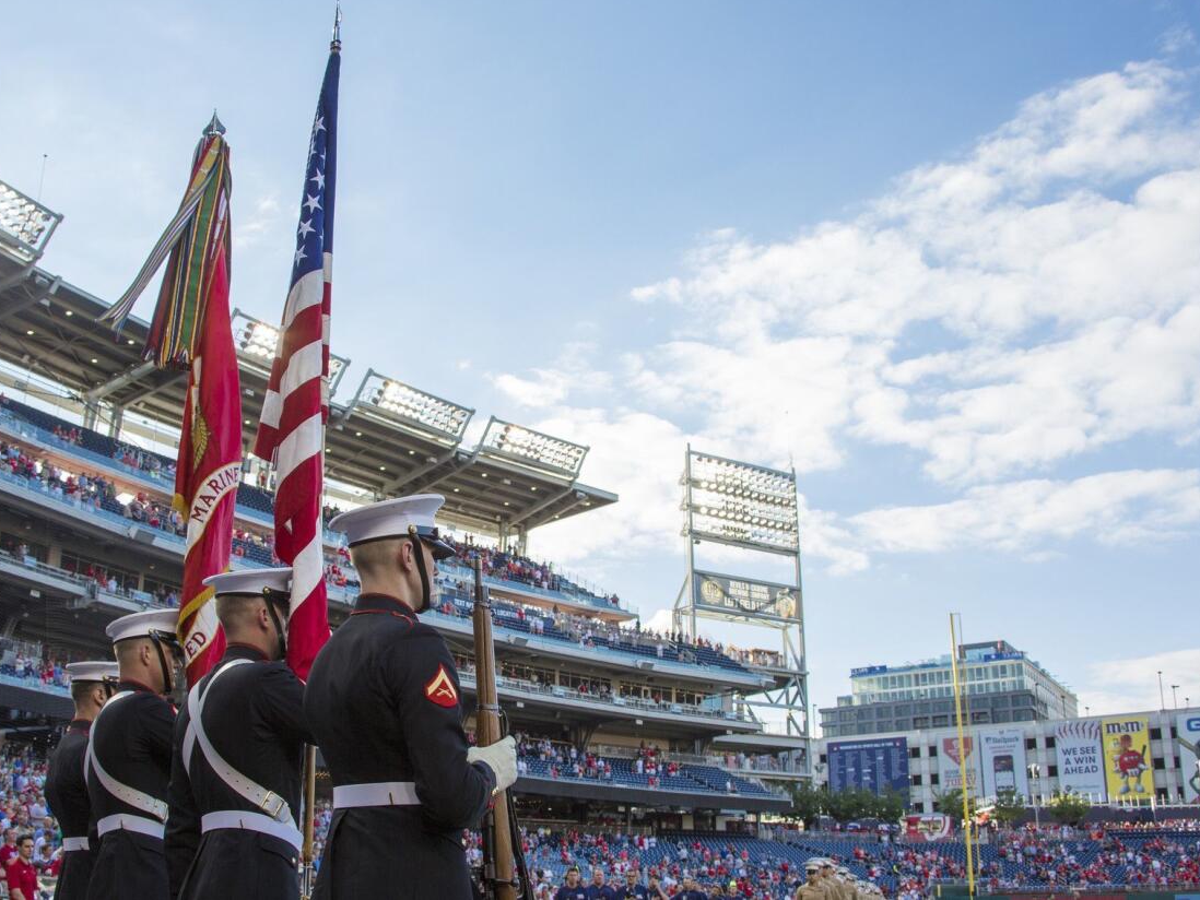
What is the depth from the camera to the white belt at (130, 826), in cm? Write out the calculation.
Edge pixels: (96, 824), (165, 828)
True size parallel to the image plane: about 33.2 cm
Size in pixels = sqrt((165 - 96)^2 + (828 - 824)^2) = 69 px
Focal length: about 1160 px
Depth = focal length * true size / size in pixels = 1160 * 33.2 / 69 = 558.1 cm
